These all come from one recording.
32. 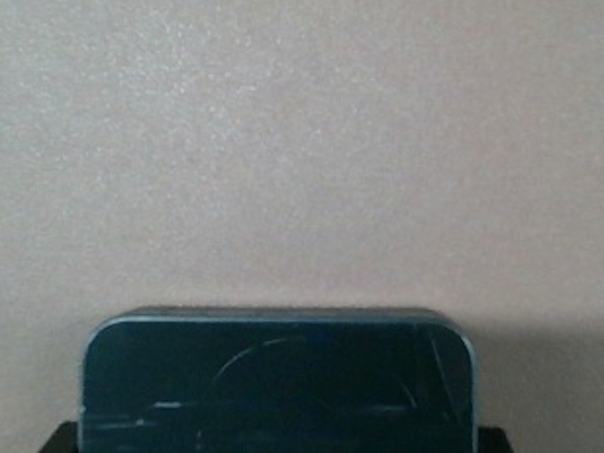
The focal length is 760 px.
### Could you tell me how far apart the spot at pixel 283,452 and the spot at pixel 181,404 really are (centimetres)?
about 2.1 cm

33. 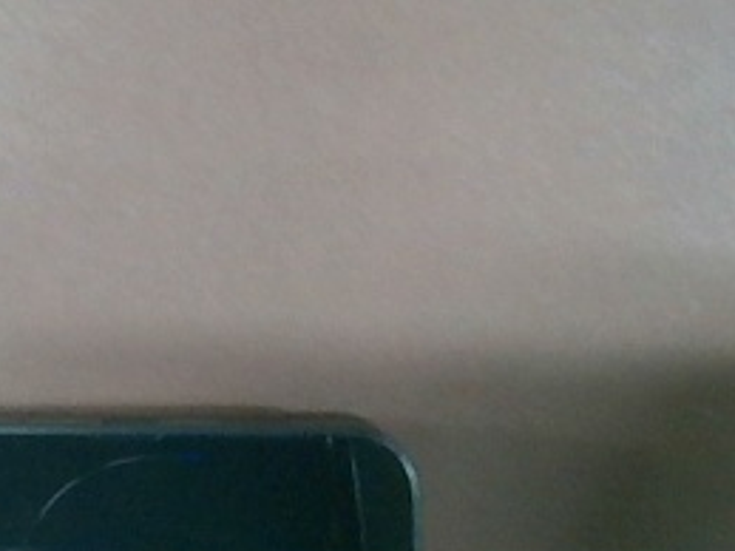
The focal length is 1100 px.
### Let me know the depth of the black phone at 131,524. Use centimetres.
about 14.1 cm

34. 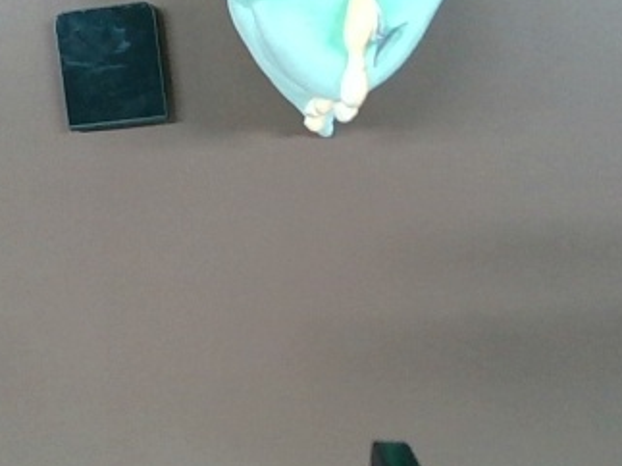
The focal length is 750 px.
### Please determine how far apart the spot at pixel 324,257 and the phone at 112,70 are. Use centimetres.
about 20.5 cm

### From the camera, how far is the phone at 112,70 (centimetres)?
about 50.7 cm

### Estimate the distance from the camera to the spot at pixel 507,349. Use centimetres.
about 58.8 cm

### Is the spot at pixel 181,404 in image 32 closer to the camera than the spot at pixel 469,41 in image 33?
yep

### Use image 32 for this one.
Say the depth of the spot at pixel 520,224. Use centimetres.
about 15.4 cm

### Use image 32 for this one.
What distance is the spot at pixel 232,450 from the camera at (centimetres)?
about 14.3 cm

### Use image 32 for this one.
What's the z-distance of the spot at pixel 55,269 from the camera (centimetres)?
about 16.3 cm

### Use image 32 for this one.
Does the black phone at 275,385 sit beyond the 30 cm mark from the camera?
nope

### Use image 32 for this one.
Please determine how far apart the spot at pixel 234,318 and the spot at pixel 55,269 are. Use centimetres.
about 4.4 cm

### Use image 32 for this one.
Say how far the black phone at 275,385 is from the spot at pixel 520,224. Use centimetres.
about 5.9 cm

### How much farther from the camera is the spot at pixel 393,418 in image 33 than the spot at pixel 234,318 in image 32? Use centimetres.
2.5 cm

